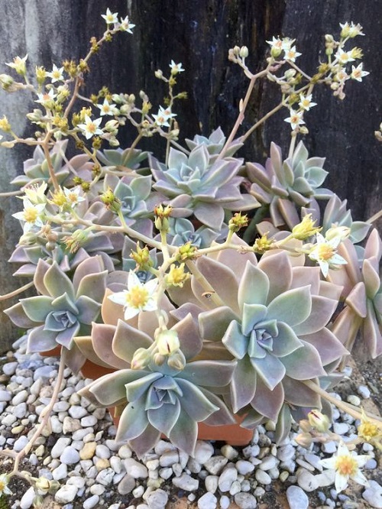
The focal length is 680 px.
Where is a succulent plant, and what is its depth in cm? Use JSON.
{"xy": [162, 390], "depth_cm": 40.4}
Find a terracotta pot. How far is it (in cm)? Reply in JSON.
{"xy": [215, 431], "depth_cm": 48.3}
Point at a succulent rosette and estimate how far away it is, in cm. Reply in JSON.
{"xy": [266, 328], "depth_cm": 40.8}
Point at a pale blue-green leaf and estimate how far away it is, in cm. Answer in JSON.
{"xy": [243, 384], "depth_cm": 40.8}
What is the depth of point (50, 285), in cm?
46.0
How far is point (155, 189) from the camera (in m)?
0.551
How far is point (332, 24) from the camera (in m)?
0.566
